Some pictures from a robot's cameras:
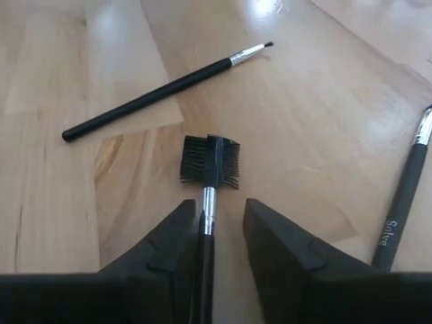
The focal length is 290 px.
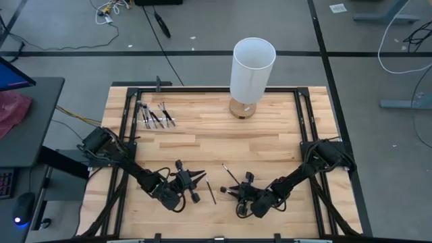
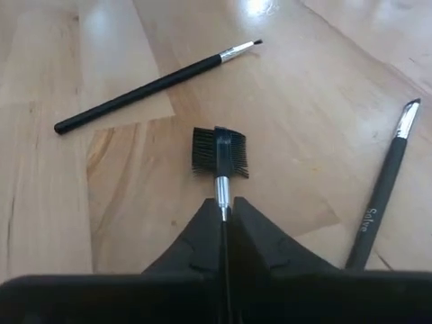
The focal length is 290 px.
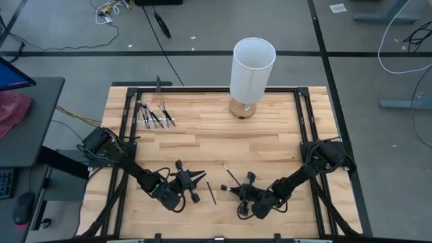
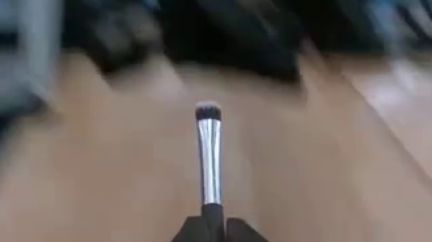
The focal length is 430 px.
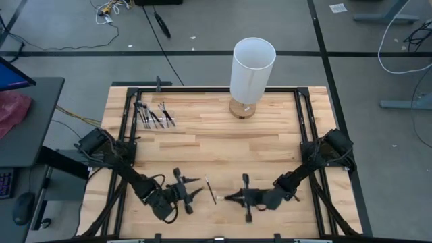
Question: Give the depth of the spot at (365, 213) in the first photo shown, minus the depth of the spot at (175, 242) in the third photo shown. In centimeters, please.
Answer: 4.8 cm

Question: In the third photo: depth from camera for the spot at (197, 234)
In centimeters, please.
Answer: 7.5 cm

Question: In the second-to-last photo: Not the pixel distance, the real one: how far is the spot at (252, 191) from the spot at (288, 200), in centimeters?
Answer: 2.6 cm

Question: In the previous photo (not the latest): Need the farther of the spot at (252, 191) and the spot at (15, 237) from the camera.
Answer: the spot at (252, 191)

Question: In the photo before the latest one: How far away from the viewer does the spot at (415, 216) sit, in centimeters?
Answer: 29.3 cm

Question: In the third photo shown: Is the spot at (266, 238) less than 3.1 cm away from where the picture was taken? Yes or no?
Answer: no

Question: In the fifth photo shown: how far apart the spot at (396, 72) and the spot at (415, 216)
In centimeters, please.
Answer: 26.2 cm

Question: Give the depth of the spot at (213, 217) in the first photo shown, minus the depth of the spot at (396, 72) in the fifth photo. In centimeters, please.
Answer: -40.4 cm

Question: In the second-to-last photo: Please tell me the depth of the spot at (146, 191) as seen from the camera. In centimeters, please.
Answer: 29.6 cm

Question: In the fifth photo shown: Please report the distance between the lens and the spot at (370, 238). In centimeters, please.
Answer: 27.0 cm

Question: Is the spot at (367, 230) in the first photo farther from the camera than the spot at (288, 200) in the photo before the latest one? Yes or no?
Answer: no

